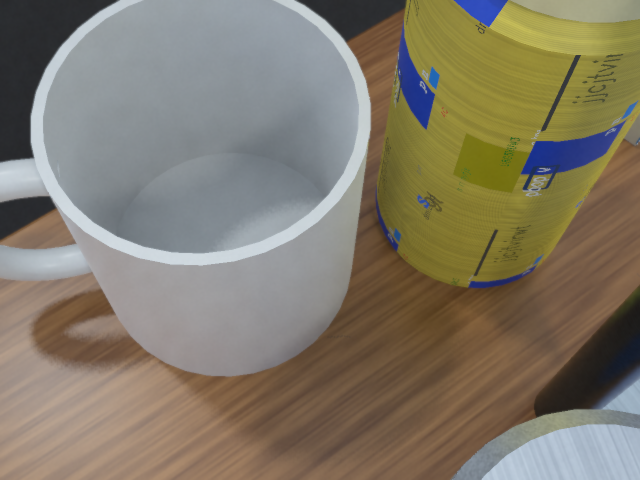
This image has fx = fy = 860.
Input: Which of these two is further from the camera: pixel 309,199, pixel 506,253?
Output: pixel 309,199
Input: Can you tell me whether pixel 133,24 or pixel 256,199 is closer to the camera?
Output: pixel 133,24
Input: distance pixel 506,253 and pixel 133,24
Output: 12.9 centimetres
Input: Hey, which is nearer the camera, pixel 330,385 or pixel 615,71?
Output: pixel 615,71
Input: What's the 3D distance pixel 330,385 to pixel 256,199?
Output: 7.1 centimetres
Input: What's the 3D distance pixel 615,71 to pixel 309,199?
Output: 14.1 centimetres
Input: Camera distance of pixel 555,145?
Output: 20.6 centimetres
